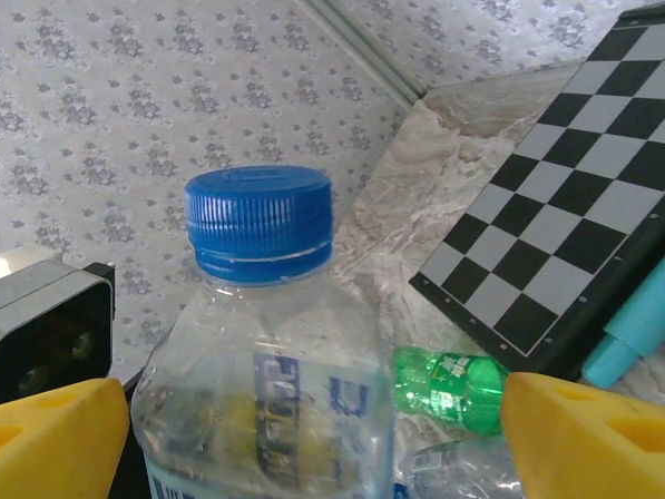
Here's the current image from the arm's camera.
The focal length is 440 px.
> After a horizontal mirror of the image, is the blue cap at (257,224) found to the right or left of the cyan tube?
Right.
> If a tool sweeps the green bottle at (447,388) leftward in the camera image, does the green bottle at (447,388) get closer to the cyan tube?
No.
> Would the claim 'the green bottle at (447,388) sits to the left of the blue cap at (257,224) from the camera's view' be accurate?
No.
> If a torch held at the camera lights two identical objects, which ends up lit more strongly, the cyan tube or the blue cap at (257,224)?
The blue cap.
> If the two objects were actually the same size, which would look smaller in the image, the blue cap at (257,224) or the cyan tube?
The cyan tube.
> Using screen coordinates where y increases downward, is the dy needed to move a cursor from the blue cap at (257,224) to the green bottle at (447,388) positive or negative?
Positive.
